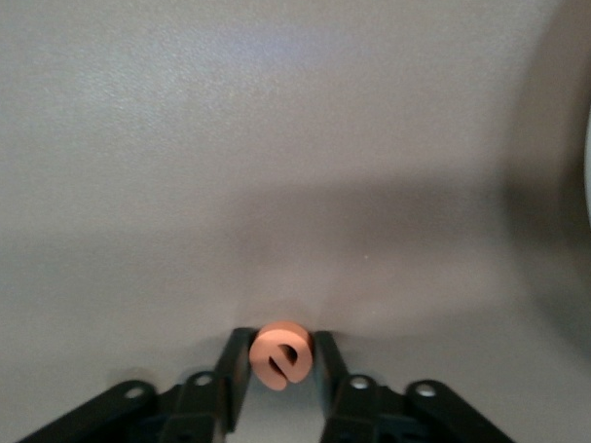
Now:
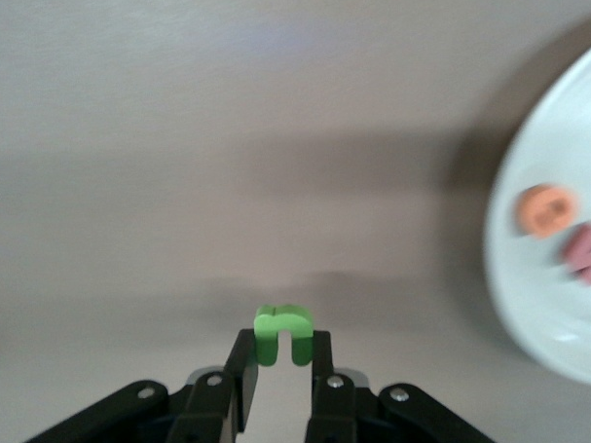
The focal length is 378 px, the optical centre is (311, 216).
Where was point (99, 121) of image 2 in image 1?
[51, 104]
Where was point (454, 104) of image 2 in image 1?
[505, 28]
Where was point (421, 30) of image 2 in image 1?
out of view
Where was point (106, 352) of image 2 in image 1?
hidden
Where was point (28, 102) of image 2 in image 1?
out of view
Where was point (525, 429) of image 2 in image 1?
out of view
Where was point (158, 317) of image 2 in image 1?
[137, 363]
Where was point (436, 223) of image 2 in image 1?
[502, 199]
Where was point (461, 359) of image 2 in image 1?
[567, 403]
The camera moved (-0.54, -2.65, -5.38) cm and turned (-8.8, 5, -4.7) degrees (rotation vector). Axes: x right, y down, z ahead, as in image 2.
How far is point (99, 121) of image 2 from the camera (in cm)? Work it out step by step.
Same point in image 1: (51, 104)
Lens distortion: small
With the camera's turn undone = (51, 104) rotated by (8.8, -5, 4.7) degrees = (-7, 1)
Parallax in y = 1 - 121 = -120 px
Pixels from centre = 1 - 216 = -215 px
Depth = (focal length * move down - pixels from centre * move ahead) / parallax = (378 * (-2.65) - (-215) * (-5.38)) / (-120) = (-1001.7 - 1156.7) / (-120) = -2158.4 / (-120) = 18.0 cm
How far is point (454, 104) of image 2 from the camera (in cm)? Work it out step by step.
Same point in image 1: (505, 28)
Lens distortion: small
With the camera's turn undone = (505, 28) rotated by (8.8, -5, 4.7) degrees = (498, -24)
Parallax in y = -24 - 104 = -128 px
Pixels from centre = -24 - 216 = -240 px
Depth = (focal length * move down - pixels from centre * move ahead) / parallax = (378 * (-2.65) - (-240) * (-5.38)) / (-128) = (-1001.7 - 1291.2) / (-128) = -2292.9 / (-128) = 17.9 cm
